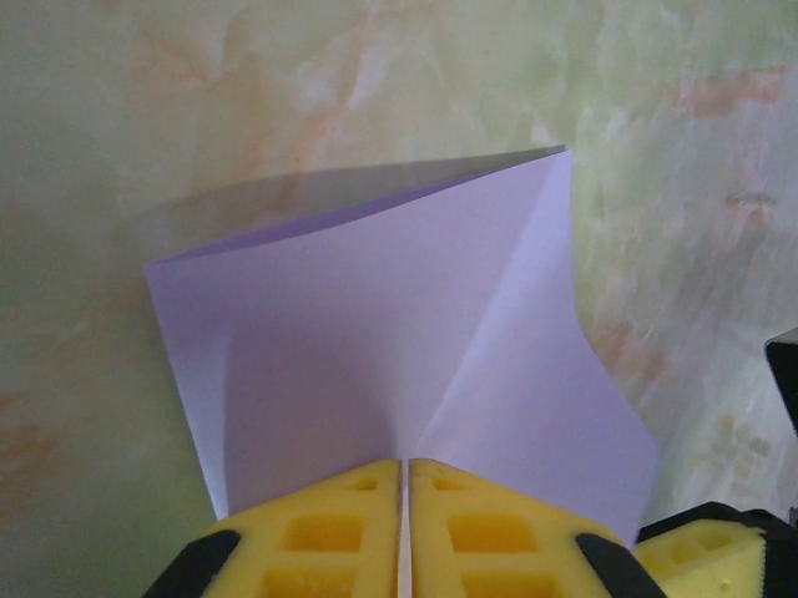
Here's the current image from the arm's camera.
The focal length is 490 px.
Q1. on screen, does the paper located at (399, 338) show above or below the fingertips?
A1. above

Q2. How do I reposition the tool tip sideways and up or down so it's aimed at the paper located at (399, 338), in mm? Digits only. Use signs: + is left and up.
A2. (1, 22)

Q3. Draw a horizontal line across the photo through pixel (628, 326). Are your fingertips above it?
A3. no

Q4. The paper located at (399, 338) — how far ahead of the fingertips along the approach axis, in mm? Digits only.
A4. 7

